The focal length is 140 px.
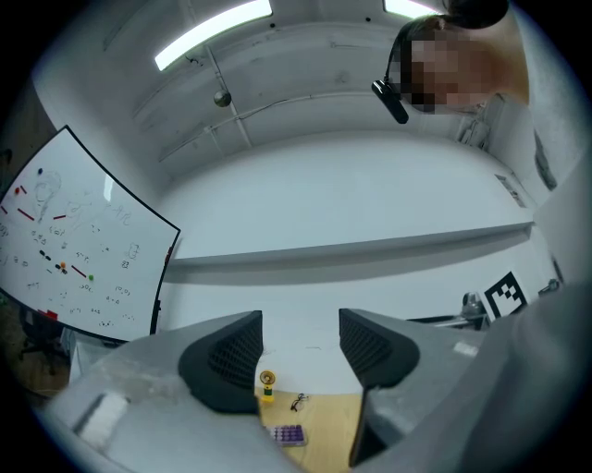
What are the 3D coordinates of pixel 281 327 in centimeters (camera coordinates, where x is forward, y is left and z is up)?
(66.1, 9.4, -47.4)

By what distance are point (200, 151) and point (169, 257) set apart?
5.366ft

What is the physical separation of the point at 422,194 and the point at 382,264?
1.836 feet

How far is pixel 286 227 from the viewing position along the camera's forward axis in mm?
788

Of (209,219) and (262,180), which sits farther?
(262,180)

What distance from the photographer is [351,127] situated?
4.463 ft

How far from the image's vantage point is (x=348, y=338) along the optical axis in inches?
3.19

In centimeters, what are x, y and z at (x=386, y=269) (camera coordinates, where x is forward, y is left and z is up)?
(71.0, -49.4, -17.7)

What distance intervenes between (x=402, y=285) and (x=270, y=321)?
2.465ft

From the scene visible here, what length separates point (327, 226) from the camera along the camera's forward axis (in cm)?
73.7

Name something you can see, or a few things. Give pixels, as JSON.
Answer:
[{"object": "calculator", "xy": [289, 434]}]

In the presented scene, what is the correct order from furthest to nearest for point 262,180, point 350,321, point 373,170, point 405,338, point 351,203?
point 262,180 → point 373,170 → point 351,203 → point 350,321 → point 405,338

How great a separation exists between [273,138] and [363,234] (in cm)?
163.0

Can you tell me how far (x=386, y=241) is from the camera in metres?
0.660

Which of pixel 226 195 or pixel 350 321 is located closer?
pixel 350 321

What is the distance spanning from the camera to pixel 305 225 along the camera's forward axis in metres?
0.769

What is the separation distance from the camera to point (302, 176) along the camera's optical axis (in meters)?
1.012

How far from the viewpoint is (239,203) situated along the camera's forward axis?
3.268ft
